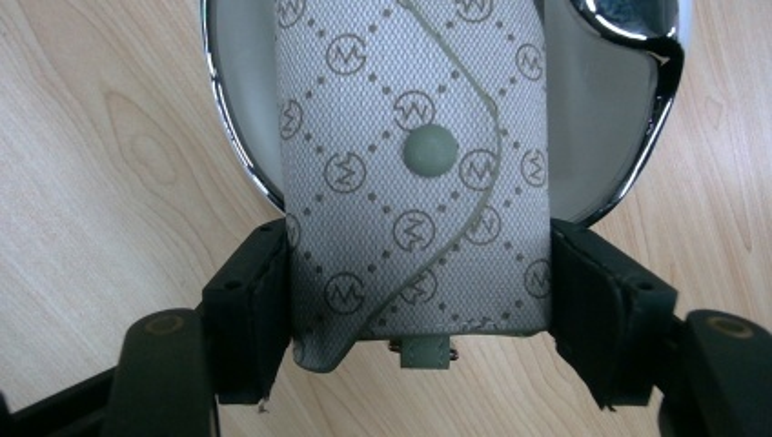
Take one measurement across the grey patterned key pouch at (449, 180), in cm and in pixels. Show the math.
Physical span ≈ 5.4 cm
Edge pixels: (284, 186), (546, 177)
Apparent span = √((546 - 284)² + (186 - 177)²) = 262 px
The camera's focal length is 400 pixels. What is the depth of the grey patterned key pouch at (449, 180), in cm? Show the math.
Distance = focal length × physical span / apparent span = 400 × 5.4 / 262 = 8.2 cm
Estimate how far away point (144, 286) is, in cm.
18.5
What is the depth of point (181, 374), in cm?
5.4
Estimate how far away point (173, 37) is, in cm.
16.8
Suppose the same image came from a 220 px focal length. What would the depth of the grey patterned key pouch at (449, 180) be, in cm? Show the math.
Distance = focal length × physical span / apparent span = 220 × 5.4 / 262 = 4.5 cm
